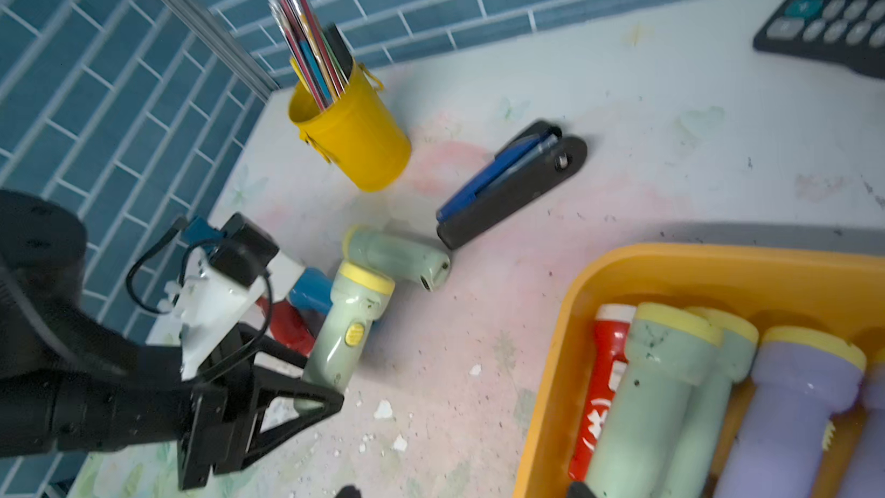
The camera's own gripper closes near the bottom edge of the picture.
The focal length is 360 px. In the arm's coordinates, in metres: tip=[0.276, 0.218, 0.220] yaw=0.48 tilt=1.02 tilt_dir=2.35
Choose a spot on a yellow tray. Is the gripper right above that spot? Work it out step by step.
Yellow tray: at (877, 300)
Where the gripper would land: (576, 497)
Gap right in the picture: about 0.178 m
Gap up in the picture: about 0.090 m
Picture right, in the arm's axes = (cos(yaw), sin(yaw)) = (cos(0.48), sin(0.48)) = (0.887, 0.462)
Picture up, in the arm's axes = (-sin(yaw), cos(yaw)) = (-0.462, 0.887)
Move = gap right * picture right + gap up * picture up = 0.178 * (0.887, 0.462) + 0.090 * (-0.462, 0.887) = (0.116, 0.162) m
Target = tip + move = (0.276, 0.218) + (0.116, 0.162) = (0.392, 0.380) m
Length of the move = sqrt(0.116^2 + 0.162^2) = 0.199 m
Lined up (within 0.02 m)? 0.199 >= 0.02, so no
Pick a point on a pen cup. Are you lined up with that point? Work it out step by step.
Pen cup: at (356, 136)
Where the gripper would land: (576, 497)
Gap right in the picture: about -0.180 m
Gap up in the picture: about 0.335 m
Picture right, in the arm's axes = (cos(yaw), sin(yaw)) = (cos(0.48), sin(0.48)) = (0.887, 0.462)
Picture up, in the arm's axes = (-sin(yaw), cos(yaw)) = (-0.462, 0.887)
Move = gap right * picture right + gap up * picture up = -0.180 * (0.887, 0.462) + 0.335 * (-0.462, 0.887) = (-0.314, 0.214) m
Target = tip + move = (0.276, 0.218) + (-0.314, 0.214) = (-0.038, 0.432) m
Length of the move = sqrt((-0.314)^2 + 0.214^2) = 0.380 m
Lined up (within 0.02 m)? 0.380 >= 0.02, so no
